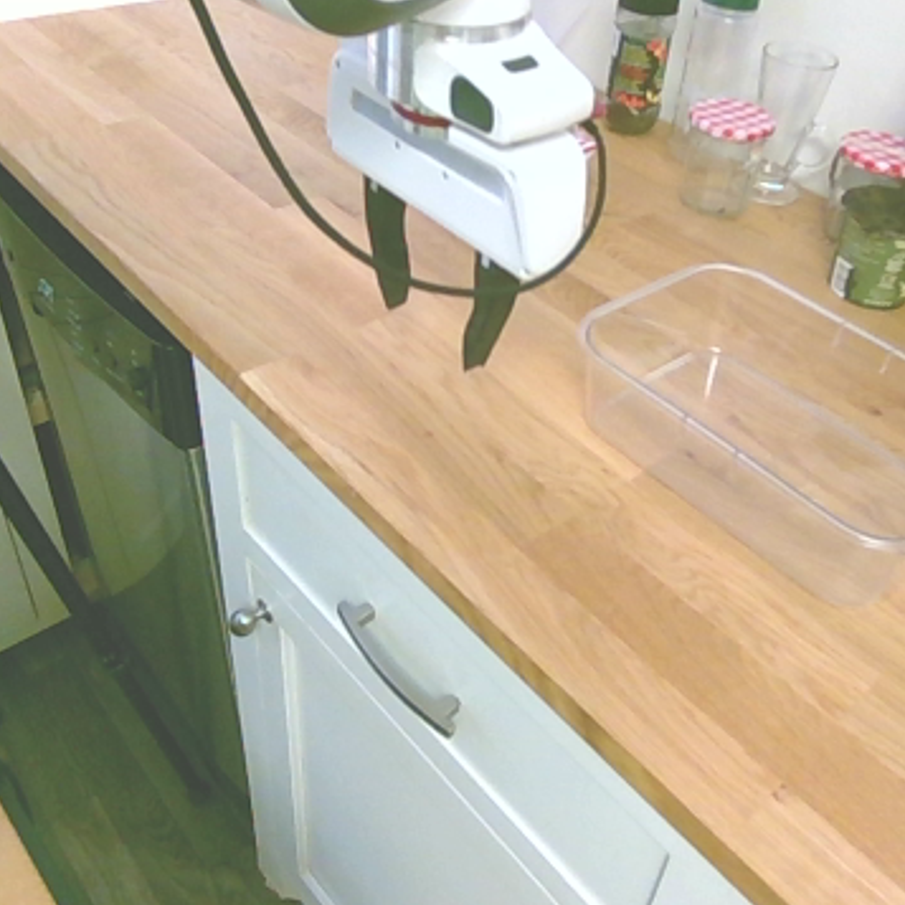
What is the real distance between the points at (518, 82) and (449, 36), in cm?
4.2
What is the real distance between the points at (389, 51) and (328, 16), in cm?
9.8
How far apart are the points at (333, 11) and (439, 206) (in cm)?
17.2
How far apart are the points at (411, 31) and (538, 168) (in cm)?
9.5
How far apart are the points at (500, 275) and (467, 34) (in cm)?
14.2
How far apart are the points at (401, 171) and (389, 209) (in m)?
0.045
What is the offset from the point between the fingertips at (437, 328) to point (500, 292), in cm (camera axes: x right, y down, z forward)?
4.5, -1.8, -6.7
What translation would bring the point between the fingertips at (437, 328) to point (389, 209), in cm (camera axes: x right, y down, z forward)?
-2.8, -7.5, -3.1
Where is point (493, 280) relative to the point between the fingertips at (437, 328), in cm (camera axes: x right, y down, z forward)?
4.1, -2.4, -8.2
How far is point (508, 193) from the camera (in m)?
0.530
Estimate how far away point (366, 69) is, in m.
0.583
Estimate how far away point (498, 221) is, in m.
0.545
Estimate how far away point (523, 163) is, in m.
0.504
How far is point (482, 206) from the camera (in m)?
0.550
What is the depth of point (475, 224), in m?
0.561
